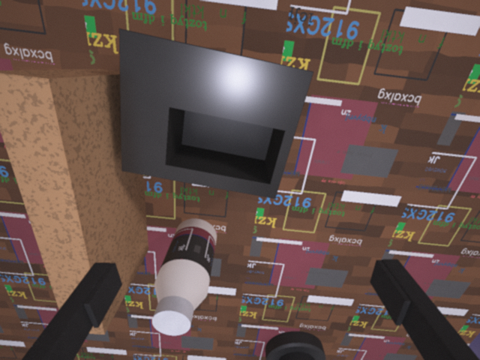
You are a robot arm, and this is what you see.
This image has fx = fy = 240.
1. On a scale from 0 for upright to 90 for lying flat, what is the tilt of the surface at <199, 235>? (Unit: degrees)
0
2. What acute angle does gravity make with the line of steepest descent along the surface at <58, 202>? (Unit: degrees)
90
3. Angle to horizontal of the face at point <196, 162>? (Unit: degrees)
90
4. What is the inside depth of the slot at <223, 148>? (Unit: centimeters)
5.4
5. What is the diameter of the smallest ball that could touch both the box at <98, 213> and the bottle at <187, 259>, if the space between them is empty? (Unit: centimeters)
3.3
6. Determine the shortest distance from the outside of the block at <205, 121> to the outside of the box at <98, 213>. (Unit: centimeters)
0.7
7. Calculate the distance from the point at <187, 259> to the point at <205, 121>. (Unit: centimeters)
12.8
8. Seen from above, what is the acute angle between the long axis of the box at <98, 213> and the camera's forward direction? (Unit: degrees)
4
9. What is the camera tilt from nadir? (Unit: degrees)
25
